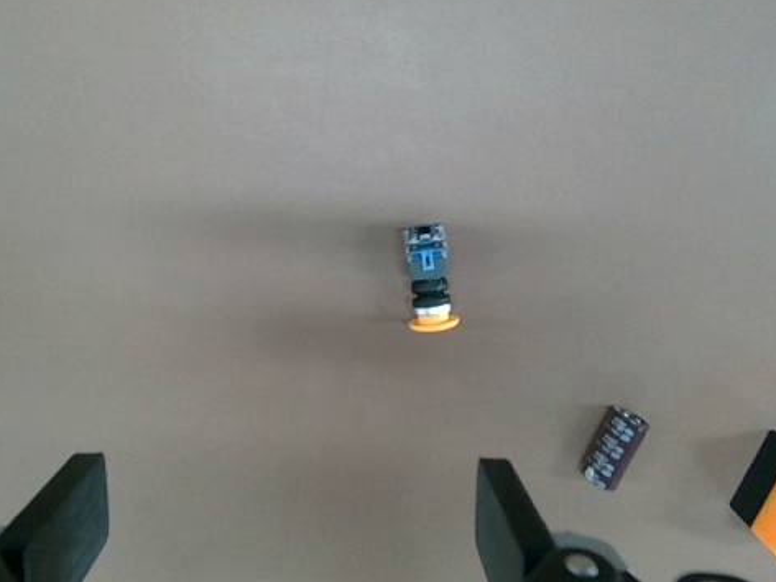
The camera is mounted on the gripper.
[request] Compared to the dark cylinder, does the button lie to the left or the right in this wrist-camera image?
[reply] Left
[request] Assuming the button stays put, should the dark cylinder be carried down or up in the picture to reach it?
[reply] Up
